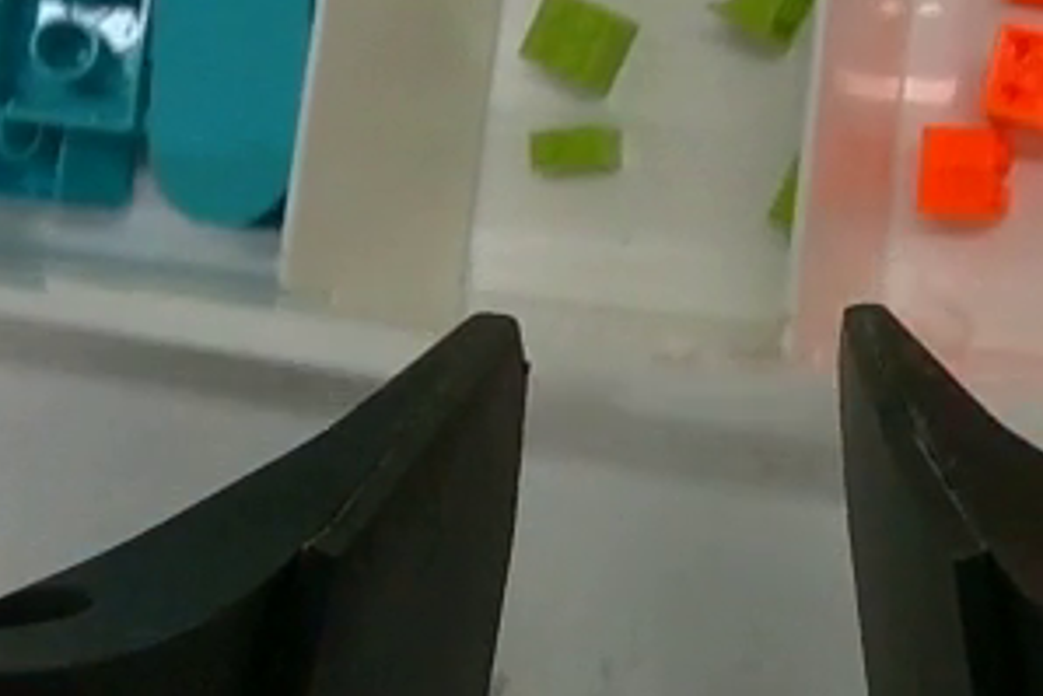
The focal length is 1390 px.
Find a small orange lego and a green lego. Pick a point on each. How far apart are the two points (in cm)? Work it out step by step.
Small orange lego: at (1037, 78), depth ≈ 23.7 cm
Green lego: at (575, 36), depth ≈ 27.0 cm
Offset across the image ≈ 8.3 cm
Depth offset = 27.0 - 23.7 = 3.3 cm
Total distance = √(offset across the image² + depth offset²) = √(8.3² + 3.3²) = 8.9 cm
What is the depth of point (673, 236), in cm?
27.2
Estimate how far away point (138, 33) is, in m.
0.283
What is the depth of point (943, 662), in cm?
7.4
